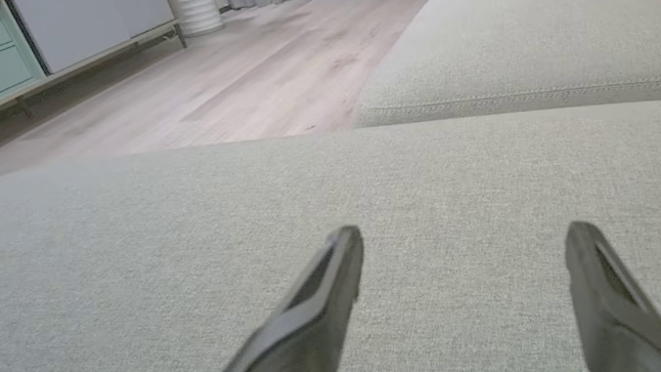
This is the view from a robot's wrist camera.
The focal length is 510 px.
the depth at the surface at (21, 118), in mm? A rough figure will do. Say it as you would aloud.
Two thousand six hundred sixty-six millimetres.
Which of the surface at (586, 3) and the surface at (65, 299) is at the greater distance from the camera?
The surface at (586, 3).
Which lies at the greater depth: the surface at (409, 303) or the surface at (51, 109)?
The surface at (51, 109).
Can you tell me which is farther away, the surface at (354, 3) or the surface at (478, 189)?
The surface at (354, 3).
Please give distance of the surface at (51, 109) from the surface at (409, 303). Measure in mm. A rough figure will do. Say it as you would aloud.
Two thousand seven hundred eighty-four millimetres.
